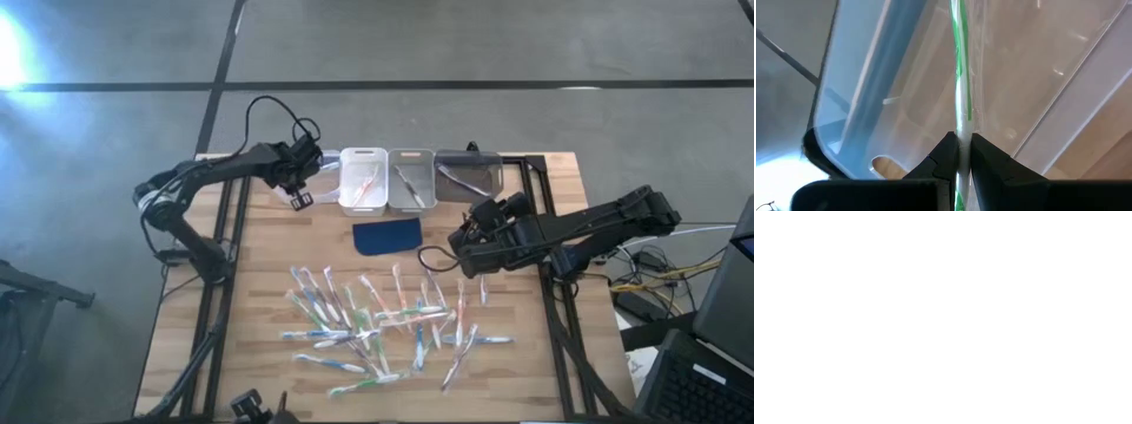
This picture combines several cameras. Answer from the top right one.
- Report the depth value at the surface at x=1087, y=102. Answer in cm. Round it.
- 14 cm
- In three-dimensional space, how far apart are the surface at x=1086, y=116 and the surface at x=1111, y=73 (cm)? Round it.
- 3 cm
- Distance of the surface at x=992, y=102 from camera < 26 cm? Return a boolean.
- true
- Let me know whether the surface at x=758, y=62 is farther from the camera than 120 cm. Return a boolean.
- true
- Can you tell how far the surface at x=801, y=37 is from the camera (cm)? Round it.
- 156 cm
- Length of the straight line joining the surface at x=992, y=102 and the surface at x=801, y=37 (cm)? Round it.
- 196 cm
- Camera-to-surface at x=1086, y=116 range (cm)? Round it.
- 14 cm
